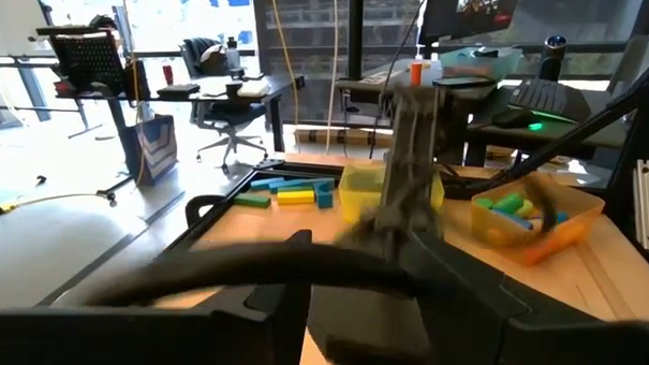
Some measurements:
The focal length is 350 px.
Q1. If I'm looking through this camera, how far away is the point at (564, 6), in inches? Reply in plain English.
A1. The z-distance from the camera to the point at (564, 6) is 111.7 inches.

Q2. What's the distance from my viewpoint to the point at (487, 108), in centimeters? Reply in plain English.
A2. From the lens, the point at (487, 108) is about 99.0 centimeters away.

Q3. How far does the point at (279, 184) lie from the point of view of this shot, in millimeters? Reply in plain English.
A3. The estimated depth of the point at (279, 184) from the camera is 763 millimeters.

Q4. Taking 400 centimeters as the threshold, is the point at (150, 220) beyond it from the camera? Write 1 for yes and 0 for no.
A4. 0

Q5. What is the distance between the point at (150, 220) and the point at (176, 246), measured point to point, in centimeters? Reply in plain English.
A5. The distance separating the point at (150, 220) and the point at (176, 246) is roughly 202.6 centimeters.

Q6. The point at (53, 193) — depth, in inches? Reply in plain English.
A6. From the viewpoint of this photo, the point at (53, 193) is 106.4 inches away.

